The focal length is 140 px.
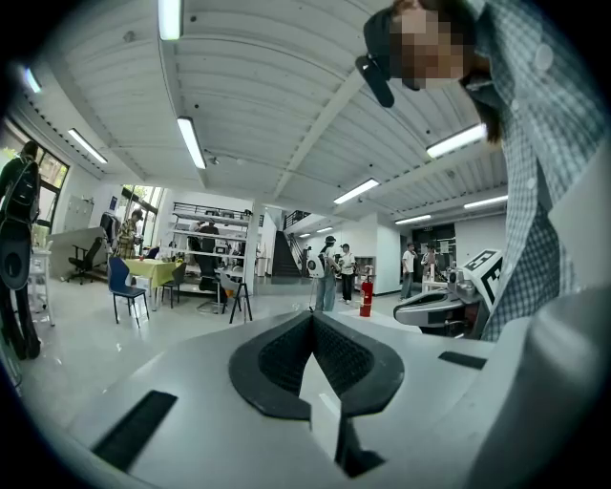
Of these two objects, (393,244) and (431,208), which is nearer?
(431,208)

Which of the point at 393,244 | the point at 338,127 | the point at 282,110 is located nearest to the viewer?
the point at 282,110

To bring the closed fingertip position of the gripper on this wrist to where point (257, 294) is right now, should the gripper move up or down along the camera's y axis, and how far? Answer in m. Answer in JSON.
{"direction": "down", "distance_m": 1.338}

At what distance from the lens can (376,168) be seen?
2.50m

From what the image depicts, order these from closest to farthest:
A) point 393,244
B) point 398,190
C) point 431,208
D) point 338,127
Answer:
point 338,127, point 398,190, point 431,208, point 393,244

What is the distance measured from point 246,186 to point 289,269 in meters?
4.14

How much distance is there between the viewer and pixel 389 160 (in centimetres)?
221.7

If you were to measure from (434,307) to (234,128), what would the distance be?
271.8 centimetres

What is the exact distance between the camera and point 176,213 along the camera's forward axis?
2.63 meters

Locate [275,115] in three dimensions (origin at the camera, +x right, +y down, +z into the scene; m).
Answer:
(-0.444, -1.717, 1.526)

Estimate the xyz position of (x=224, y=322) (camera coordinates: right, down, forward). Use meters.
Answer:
(-1.280, 1.206, 1.866)

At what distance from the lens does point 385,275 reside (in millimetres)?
4543

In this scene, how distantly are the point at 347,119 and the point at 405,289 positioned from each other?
4375mm

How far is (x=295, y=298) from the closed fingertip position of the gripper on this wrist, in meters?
3.88

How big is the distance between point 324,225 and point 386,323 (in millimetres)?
4788

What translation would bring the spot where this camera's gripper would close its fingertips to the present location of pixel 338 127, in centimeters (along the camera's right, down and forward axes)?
(40.9, -168.8, 158.0)

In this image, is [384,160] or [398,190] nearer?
[384,160]

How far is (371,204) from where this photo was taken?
4.20 m

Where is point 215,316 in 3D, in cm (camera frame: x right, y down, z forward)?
(-152.8, 119.8, 197.7)

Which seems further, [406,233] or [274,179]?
[406,233]

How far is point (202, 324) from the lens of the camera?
1640mm

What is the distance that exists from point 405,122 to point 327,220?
4.18 meters

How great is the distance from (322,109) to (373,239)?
4.06m

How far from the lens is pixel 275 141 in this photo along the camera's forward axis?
6.678 feet

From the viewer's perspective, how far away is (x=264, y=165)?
8.821 ft

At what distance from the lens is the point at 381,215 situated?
470.1 centimetres

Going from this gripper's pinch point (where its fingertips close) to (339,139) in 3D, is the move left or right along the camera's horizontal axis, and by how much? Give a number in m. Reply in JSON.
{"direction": "right", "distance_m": 0.465}
